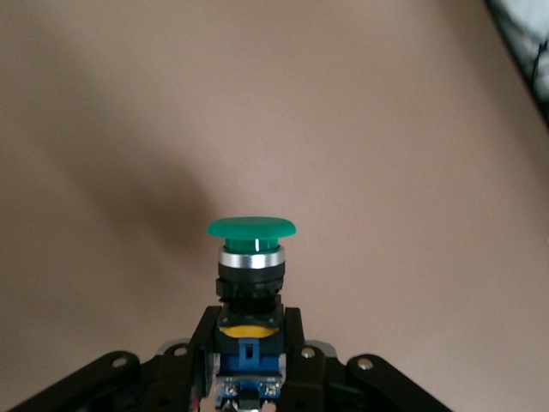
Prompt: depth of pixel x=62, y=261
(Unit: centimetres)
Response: 29.1 centimetres, roughly.

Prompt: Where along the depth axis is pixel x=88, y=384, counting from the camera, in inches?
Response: It's 3.9 inches away.

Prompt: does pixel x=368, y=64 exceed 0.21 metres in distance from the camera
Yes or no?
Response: Yes

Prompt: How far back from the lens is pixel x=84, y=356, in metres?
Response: The depth is 0.304 metres.

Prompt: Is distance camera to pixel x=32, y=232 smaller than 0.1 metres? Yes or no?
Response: No

